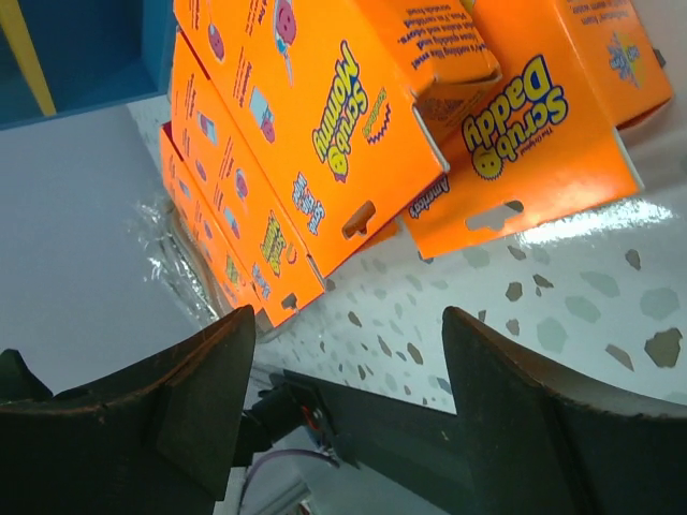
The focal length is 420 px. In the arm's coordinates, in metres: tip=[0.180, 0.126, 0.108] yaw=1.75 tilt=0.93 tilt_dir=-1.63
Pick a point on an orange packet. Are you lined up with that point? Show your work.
Orange packet: at (345, 107)
Where the gripper would land, going straight down: (459, 253)
Offset right in the image: about -0.021 m
Offset up in the image: about 0.064 m
Image right, in the arm's axes = (cos(yaw), sin(yaw)) = (cos(1.75), sin(1.75)) = (-0.178, 0.984)
Image up, in the arm's axes = (-sin(yaw), cos(yaw)) = (-0.984, -0.178)
Move = offset right * image right + offset up * image up = -0.021 * (-0.178, 0.984) + 0.064 * (-0.984, -0.178) = (-0.059, -0.032) m
Goal = tip + move = (0.180, 0.126) + (-0.059, -0.032) = (0.121, 0.094) m
Length of the move = sqrt((-0.059)^2 + (-0.032)^2) = 0.067 m
Lined up (within 0.02 m)? 0.067 >= 0.02, so no
